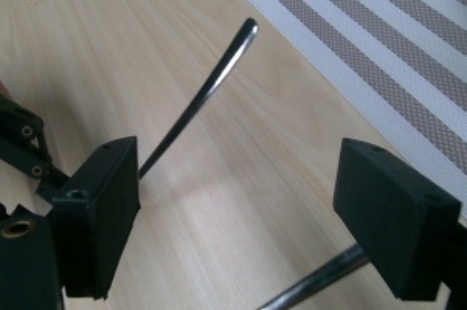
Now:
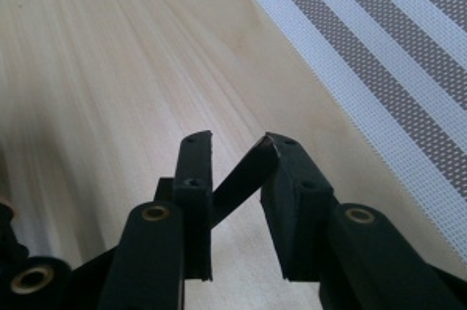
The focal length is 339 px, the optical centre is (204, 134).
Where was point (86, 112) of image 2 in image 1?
[94, 75]
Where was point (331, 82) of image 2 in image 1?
[288, 33]
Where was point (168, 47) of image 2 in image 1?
[164, 22]
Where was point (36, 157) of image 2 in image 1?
[49, 114]
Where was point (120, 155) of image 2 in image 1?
[124, 103]
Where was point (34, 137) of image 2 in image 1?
[48, 99]
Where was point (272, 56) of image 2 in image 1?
[244, 20]
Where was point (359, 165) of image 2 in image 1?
[309, 84]
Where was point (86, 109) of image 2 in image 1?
[94, 73]
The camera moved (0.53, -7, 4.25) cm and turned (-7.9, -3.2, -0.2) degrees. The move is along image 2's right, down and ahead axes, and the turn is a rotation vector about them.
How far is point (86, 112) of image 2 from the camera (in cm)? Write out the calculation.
Match in image 1: (94, 75)
Lens distortion: small
With the camera's turn undone = (94, 75) rotated by (7.9, 3.2, 0.2) degrees = (112, 26)
Parallax in y = 26 − 112 = -86 px
Pixels from centre = 26 − 134 = -108 px
Depth = (focal length × move down − pixels from centre × move ahead) ÷ parallax = (339 × (-7) − (-108) × 4.25) ÷ (-86) = (-2373 − (-459)) ÷ (-86) = -1914 ÷ (-86) = 22.3 cm
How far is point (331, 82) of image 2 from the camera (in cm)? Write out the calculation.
Match in image 1: (288, 33)
Lens distortion: small
With the camera's turn undone = (288, 33) rotated by (7.9, 3.2, 0.2) degrees = (314, -22)
Parallax in y = -22 − 82 = -104 px
Pixels from centre = -22 − 134 = -156 px
Depth = (focal length × move down − pixels from centre × move ahead) ÷ parallax = (339 × (-7) − (-156) × 4.25) ÷ (-104) = (-2373 − (-663)) ÷ (-104) = -1710 ÷ (-104) = 16.4 cm
